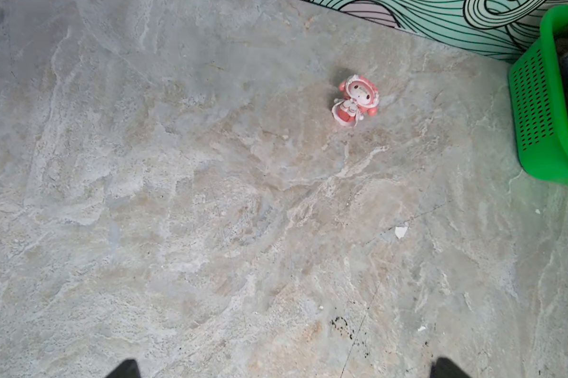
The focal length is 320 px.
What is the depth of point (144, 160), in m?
0.359
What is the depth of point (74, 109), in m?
0.353
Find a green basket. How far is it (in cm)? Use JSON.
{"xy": [551, 158], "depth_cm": 45.1}
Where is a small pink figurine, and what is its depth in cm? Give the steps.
Position in the image: (360, 92)
Endpoints: (349, 126), (364, 78)
Span in pixels = √((364 − 349)² + (126 − 78)²) = 50 px
Real span ≈ 6.2 cm
Depth = focal length × real span / span in pixels = 320 × 6.2 / 50 = 39.7 cm
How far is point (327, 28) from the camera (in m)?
0.476
